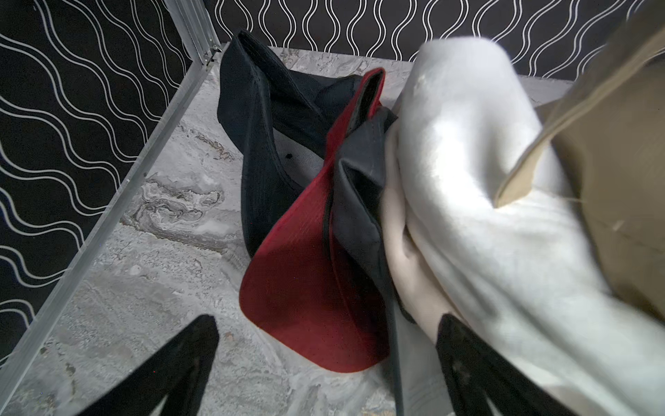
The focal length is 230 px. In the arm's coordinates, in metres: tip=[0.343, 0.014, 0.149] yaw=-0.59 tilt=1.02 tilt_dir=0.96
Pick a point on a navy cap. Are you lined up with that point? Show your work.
Navy cap: at (259, 126)
Spot straight below the gripper: (322, 339)
Offset right in the image ≈ -0.050 m
Offset up in the image ≈ 0.127 m
Image right, in the arm's axes = (cos(yaw), sin(yaw)) = (cos(-0.59), sin(-0.59)) = (0.831, -0.556)
Image up, in the arm's axes = (-sin(yaw), cos(yaw)) = (0.556, 0.831)
Move = offset right × image right + offset up × image up = -0.050 × (0.831, -0.556) + 0.127 × (0.556, 0.831) = (0.029, 0.133) m
Goal = tip + move = (0.343, 0.014) + (0.029, 0.133) = (0.372, 0.147) m
Distance to move = √(0.029² + 0.133²) = 0.136 m
Lined up (within 0.02 m)? 0.136 ≥ 0.02, so no
